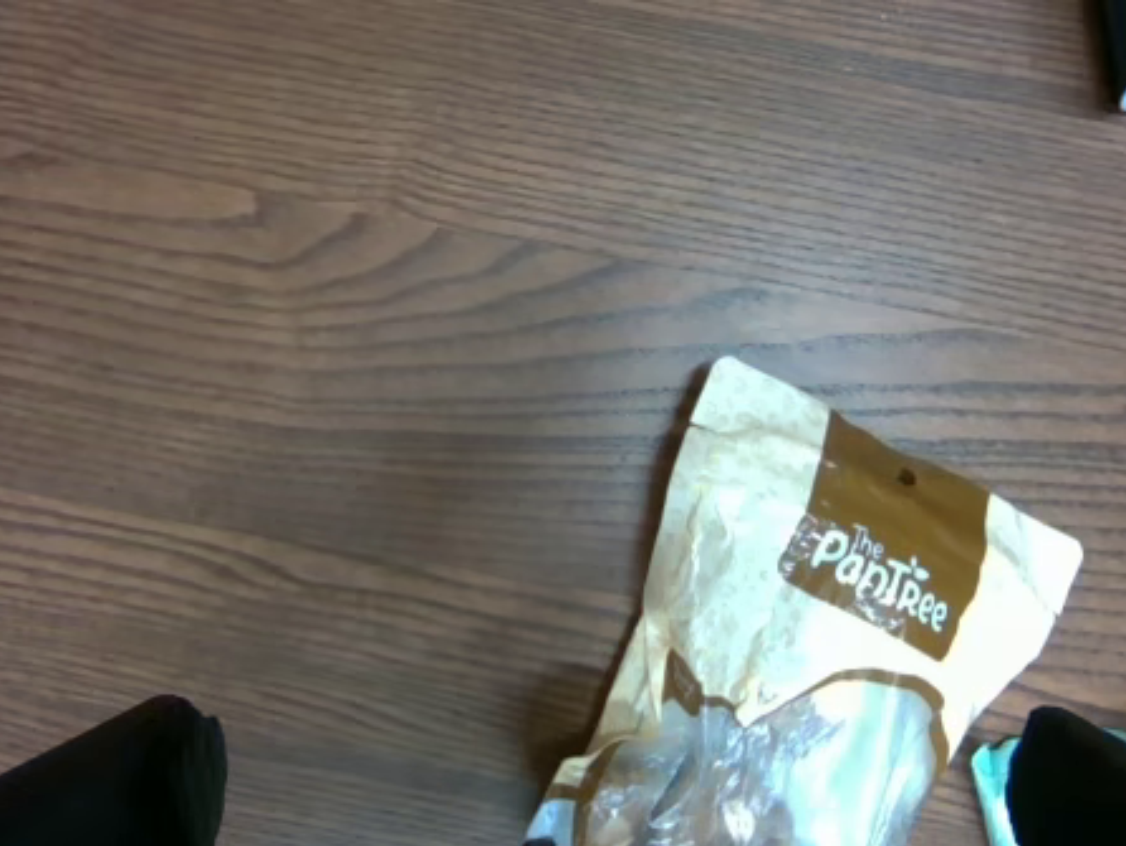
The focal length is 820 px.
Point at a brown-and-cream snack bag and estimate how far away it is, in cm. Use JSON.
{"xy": [859, 584], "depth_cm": 25.9}
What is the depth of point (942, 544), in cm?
26.9
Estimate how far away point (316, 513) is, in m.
0.296
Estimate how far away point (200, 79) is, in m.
0.295
